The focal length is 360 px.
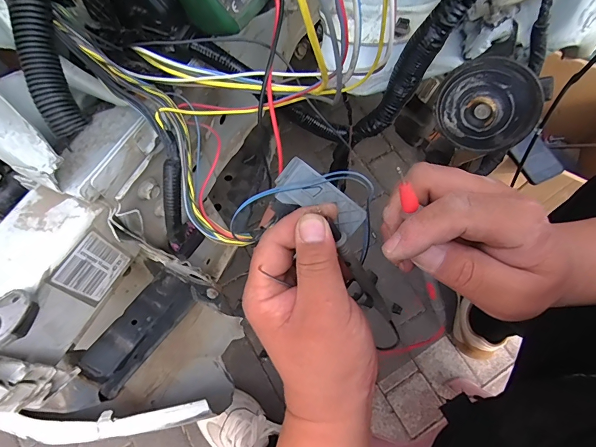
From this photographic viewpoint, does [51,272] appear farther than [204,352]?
No

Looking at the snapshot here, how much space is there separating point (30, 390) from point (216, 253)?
0.278 metres

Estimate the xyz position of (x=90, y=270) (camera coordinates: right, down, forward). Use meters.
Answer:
(-0.186, 0.042, 0.328)

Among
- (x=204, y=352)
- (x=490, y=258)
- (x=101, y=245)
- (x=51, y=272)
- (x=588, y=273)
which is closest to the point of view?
(x=490, y=258)

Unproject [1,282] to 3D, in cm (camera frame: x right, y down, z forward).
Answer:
(-22.7, 4.6, 28.2)

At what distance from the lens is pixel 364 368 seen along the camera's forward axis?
22.6 cm

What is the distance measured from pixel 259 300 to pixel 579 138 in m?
1.201

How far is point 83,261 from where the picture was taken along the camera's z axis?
316mm

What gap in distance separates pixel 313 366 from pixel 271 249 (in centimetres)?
7.9

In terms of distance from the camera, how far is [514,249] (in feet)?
0.707

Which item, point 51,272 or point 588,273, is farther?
point 51,272

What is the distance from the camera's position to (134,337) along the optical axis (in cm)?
49.1

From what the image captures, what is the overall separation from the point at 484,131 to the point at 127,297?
596 millimetres

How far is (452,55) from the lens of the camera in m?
0.324

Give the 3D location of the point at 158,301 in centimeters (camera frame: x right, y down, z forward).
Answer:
(-20.0, 11.2, 52.5)

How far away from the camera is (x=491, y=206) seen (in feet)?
0.670

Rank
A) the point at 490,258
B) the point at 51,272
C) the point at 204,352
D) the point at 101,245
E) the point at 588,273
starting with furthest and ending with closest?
1. the point at 204,352
2. the point at 101,245
3. the point at 51,272
4. the point at 588,273
5. the point at 490,258

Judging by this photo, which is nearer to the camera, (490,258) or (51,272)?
(490,258)

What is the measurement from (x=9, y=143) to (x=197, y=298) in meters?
0.366

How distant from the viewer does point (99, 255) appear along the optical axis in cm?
33.2

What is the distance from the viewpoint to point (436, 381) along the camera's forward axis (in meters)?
0.810

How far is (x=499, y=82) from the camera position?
27.0cm

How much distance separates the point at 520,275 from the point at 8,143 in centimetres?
36.4
